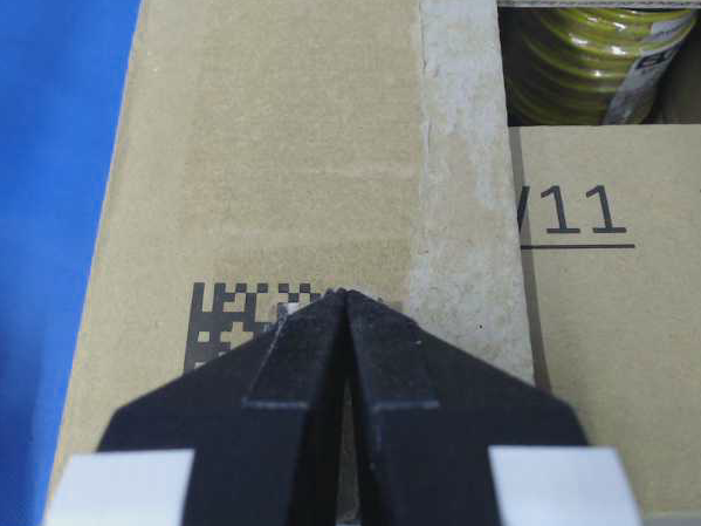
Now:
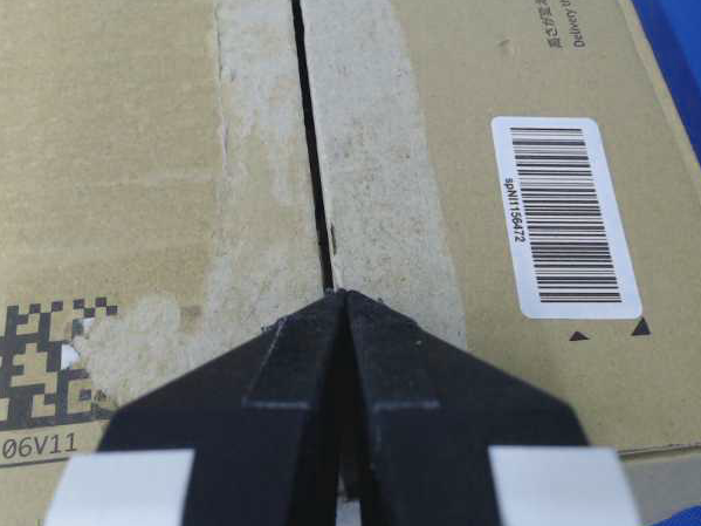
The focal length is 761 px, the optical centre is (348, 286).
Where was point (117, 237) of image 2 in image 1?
[320, 225]
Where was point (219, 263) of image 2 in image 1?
[420, 260]
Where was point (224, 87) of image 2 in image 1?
[427, 82]
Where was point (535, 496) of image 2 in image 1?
on the gripper
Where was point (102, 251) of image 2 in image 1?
[306, 237]
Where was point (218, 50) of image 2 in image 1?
[421, 44]
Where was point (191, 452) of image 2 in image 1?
on the gripper
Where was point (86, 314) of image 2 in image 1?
[290, 299]
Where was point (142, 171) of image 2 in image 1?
[345, 161]
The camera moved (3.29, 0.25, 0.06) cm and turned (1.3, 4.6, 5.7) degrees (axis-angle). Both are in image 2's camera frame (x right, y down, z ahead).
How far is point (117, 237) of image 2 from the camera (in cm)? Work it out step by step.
Match in image 1: (320, 225)
Lens distortion: small
Without the rotation = (320, 225) rotated by (-1.3, -4.6, -5.7) degrees = (254, 248)
Shift in x = 254 − 117 = 137 px
Pixels from centre = 254 − 348 = -94 px
Depth = (focal length × move right − pixels from centre × move ahead) / shift = (761 × 3.29 − (-94) × 0.06) / 137 = (2503.69 − (-5.64)) / 137 = 2509.33 / 137 = 18.3 cm
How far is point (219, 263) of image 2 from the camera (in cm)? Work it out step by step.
Match in image 1: (420, 260)
Lens distortion: small
Without the rotation = (420, 260) rotated by (-1.3, -4.6, -5.7) degrees = (357, 273)
Shift in x = 357 − 219 = 138 px
Pixels from centre = 357 − 348 = 9 px
Depth = (focal length × move right − pixels from centre × move ahead) / shift = (761 × 3.29 − 9 × 0.06) / 138 = (2503.69 − 0.54) / 138 = 2503.15 / 138 = 18.1 cm
